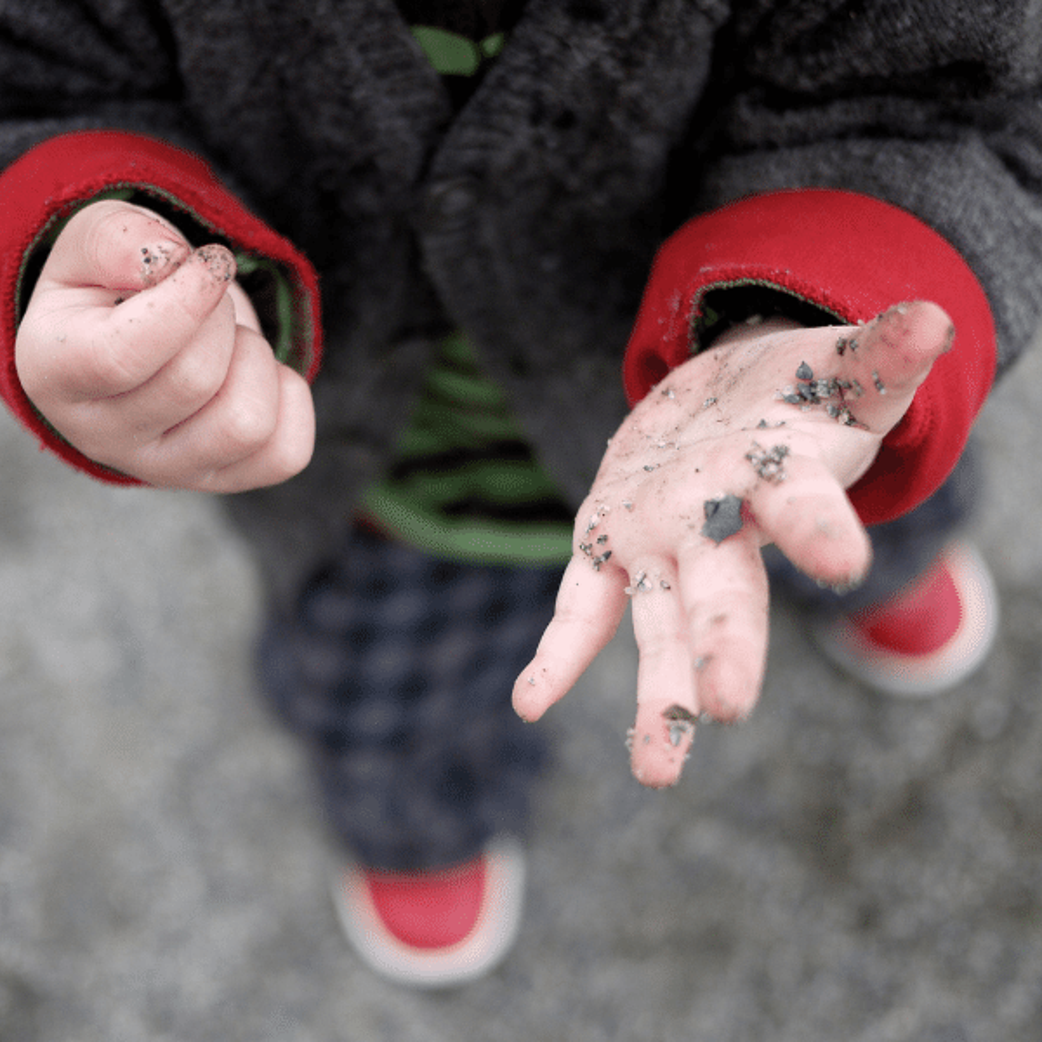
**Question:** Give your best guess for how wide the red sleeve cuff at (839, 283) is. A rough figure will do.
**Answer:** Roughly 8 cm.

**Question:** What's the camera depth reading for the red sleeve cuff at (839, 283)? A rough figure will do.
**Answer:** Somewhere near 25 cm.

